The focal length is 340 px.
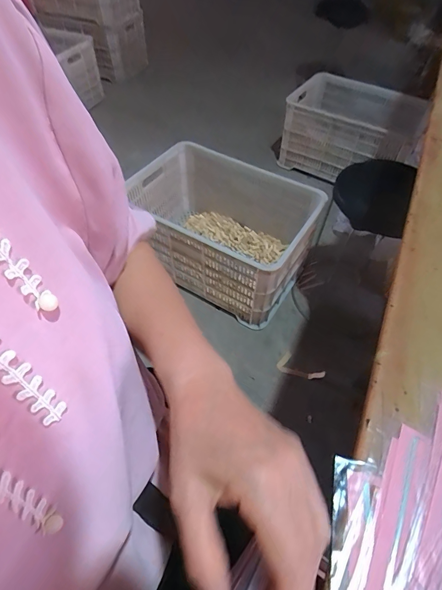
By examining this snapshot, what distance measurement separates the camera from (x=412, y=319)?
33.1 centimetres

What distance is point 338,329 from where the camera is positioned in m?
1.233

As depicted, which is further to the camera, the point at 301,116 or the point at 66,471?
the point at 301,116

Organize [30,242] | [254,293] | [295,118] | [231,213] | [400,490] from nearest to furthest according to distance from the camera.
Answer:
[30,242], [400,490], [254,293], [231,213], [295,118]

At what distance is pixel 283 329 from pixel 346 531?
1044mm

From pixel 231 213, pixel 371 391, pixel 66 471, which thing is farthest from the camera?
pixel 231 213

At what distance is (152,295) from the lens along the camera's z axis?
0.333 metres

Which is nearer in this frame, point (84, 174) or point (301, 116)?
point (84, 174)

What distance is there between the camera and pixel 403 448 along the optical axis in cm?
25.0

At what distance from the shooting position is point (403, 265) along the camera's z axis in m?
0.369

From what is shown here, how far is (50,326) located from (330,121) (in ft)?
6.322

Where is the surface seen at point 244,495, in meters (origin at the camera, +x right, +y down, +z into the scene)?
(0.012, 0.106, 0.179)

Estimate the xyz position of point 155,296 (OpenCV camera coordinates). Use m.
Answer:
(-0.064, 0.001, 0.332)

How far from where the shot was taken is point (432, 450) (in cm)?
24.8

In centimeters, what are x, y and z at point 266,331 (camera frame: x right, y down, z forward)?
(16.7, 13.5, 124.2)

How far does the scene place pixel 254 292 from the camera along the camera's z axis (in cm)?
107.0

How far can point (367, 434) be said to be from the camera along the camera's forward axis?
25.7cm

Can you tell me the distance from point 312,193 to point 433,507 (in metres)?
1.121

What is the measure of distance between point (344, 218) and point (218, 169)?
25.07 inches

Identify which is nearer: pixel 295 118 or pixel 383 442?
pixel 383 442

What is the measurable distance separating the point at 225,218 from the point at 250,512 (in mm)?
1366

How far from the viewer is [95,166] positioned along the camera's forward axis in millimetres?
245

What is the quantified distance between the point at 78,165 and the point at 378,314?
123.6cm
